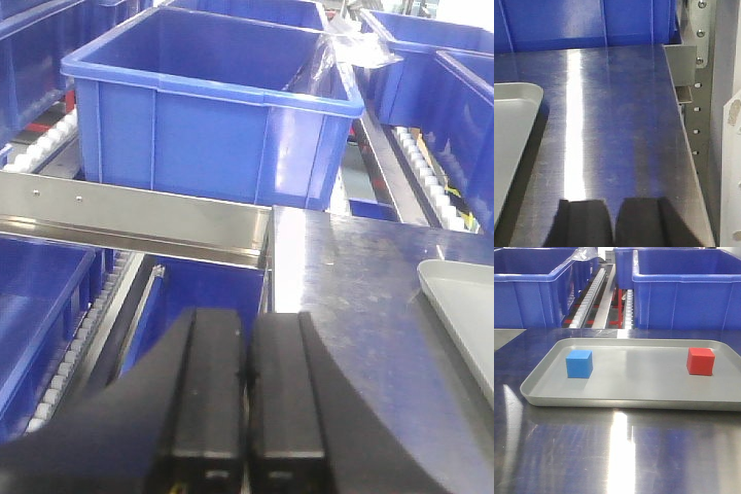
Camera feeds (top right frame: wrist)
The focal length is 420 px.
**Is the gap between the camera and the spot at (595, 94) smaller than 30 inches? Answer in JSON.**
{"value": true}

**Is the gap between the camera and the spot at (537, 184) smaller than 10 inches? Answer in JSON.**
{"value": false}

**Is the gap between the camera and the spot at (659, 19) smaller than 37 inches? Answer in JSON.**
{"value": true}

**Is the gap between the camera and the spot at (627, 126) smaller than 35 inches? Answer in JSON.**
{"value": true}

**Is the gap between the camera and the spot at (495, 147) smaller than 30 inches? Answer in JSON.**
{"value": true}

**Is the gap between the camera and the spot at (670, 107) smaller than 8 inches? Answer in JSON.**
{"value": false}

